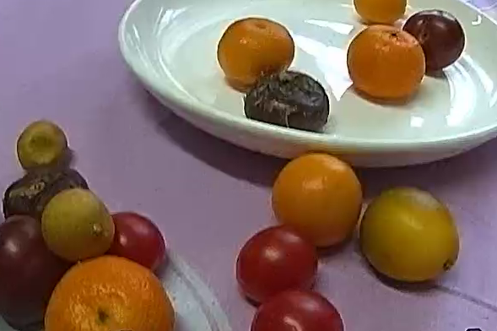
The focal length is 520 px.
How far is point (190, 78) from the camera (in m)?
0.30
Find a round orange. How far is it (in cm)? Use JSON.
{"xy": [105, 297], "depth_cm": 15.3}
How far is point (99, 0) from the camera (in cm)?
38.4
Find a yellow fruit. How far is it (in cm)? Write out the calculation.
Location: (409, 236)
Endpoints: (359, 235), (457, 235)
Span in pixels = 457 - 359 = 98 px
Actual span ≈ 3.9 cm
Distance = focal length * actual span / span in pixels = 520 * 3.9 / 98 = 20.7 cm
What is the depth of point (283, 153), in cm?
22.8
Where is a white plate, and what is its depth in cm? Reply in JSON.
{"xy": [175, 23], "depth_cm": 33.1}
